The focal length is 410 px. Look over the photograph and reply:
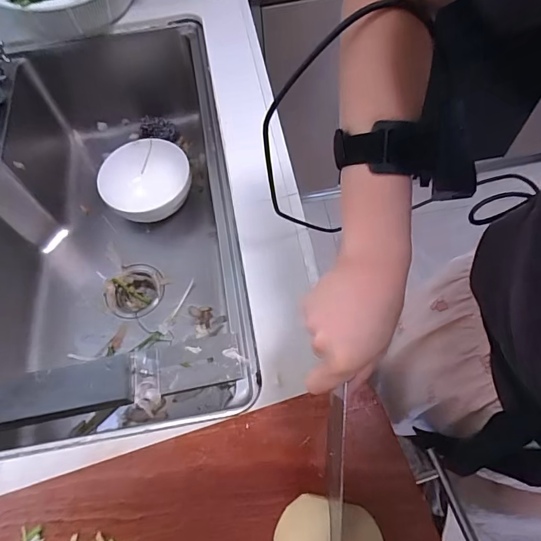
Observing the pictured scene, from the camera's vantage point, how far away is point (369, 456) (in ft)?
1.267

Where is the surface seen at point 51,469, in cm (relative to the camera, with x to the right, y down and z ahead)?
(-21.3, 19.3, 40.0)

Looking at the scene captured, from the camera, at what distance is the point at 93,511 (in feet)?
1.229

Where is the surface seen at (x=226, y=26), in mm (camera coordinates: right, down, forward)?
(-84, -455, 764)

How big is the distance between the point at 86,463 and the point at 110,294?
0.421 m

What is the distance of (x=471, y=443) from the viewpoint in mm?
428

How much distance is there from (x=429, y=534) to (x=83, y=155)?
96.6cm

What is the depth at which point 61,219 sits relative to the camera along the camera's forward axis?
33.16 inches

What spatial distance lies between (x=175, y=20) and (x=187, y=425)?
739mm

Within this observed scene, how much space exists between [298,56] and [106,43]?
1.263 feet

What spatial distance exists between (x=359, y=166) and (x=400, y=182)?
1.20 inches

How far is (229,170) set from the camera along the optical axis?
1.966ft

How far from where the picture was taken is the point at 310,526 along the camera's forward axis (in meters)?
0.309

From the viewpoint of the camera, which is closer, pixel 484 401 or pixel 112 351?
pixel 484 401

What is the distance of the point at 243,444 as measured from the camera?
393mm

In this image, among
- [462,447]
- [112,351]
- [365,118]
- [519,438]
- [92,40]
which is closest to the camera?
[365,118]

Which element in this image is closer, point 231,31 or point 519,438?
point 519,438

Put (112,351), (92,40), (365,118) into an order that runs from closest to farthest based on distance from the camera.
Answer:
(365,118) < (112,351) < (92,40)

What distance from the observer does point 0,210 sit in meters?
0.695

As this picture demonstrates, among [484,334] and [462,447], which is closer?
[484,334]

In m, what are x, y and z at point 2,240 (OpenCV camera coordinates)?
(-0.497, -0.057, 0.755)

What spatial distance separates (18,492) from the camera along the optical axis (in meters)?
0.386

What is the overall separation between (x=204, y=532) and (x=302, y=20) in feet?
2.905
